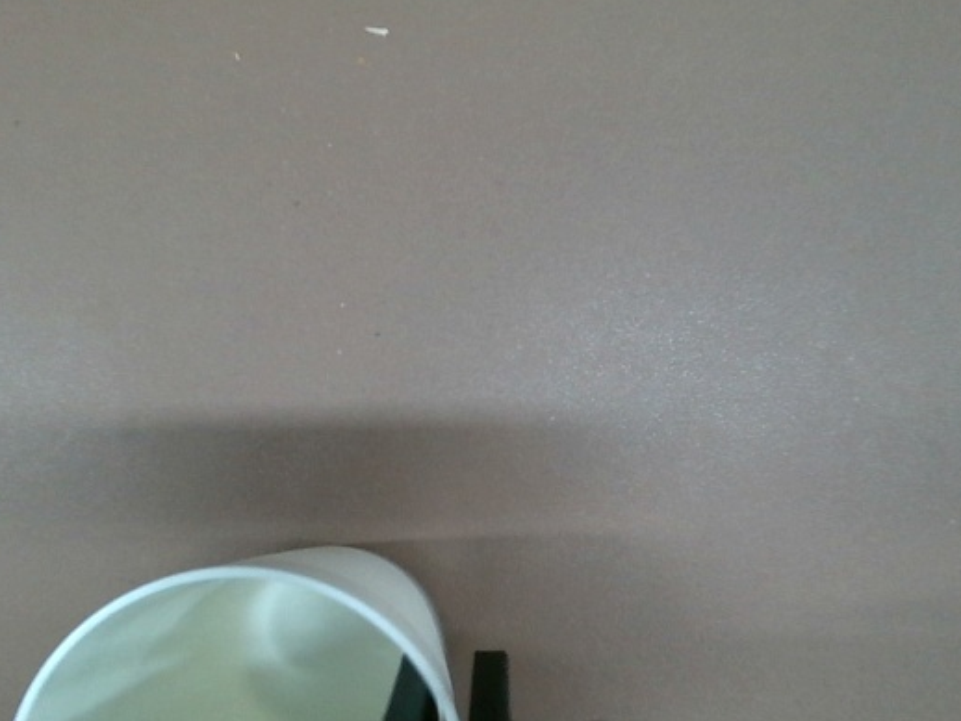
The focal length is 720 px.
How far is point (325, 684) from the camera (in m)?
0.20
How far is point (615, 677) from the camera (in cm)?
19.6
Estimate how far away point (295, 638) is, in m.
0.20
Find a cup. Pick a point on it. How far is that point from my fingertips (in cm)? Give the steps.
Where the fingertips would meet: pixel (441, 692), depth ≈ 16.4 cm
Cup: pixel (268, 655), depth ≈ 20.0 cm
Ahead = object depth − fingertip depth = 20.0 − 16.4 = 3.6 cm
Right of the fingertips ≈ -5.1 cm
Down from the fingertips ≈ 0.3 cm
Distance = √(ahead² + right² + down²) = √(3.6² + (-5.1)² + 0.3²) = 6.2 cm
